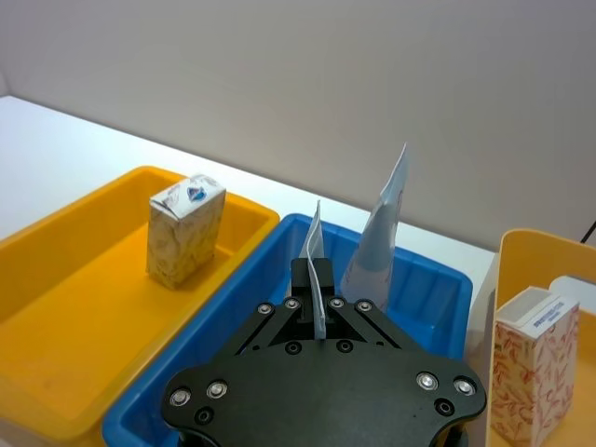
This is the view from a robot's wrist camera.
> What depth does the camera see pixel (310, 195) at (inches)? Tell me briefly.
20.3 inches.
> What depth does the camera see pixel (288, 262) at (inches)? Tell me briefly.
14.4 inches.
> What depth does the camera see pixel (514, 318) at (inches)? Tell me briefly.
9.4 inches.
> What depth does the camera see pixel (51, 215) at (inches)? Tell me briefly.
12.2 inches.
> What depth does the camera see pixel (206, 169) at (inches)? Tell me briefly.
21.1 inches.
> What depth does the camera see pixel (275, 369) at (inches)? Tell me briefly.
4.4 inches.
> Please determine how far apart pixel (514, 318) and pixel (248, 354) are. Give it in inches. Tell me briefly.
About 7.9 inches.
> What distance is there between pixel (310, 195) and pixel (288, 262) (inches)? Tell me briefly.
Around 6.8 inches, point to point.
